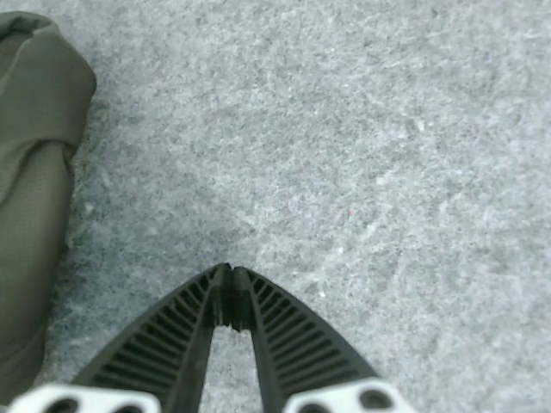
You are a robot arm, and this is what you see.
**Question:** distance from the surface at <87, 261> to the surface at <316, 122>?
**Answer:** ~10.8 centimetres

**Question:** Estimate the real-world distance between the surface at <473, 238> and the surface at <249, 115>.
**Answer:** I get 9.3 centimetres.

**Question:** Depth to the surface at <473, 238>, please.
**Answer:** The depth is 13.5 centimetres.

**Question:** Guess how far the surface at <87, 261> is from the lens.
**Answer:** About 16.2 centimetres from the camera.

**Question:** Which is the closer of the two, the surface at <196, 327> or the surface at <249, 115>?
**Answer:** The surface at <196, 327> sits closer.

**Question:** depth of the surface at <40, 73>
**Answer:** 13.0 centimetres.

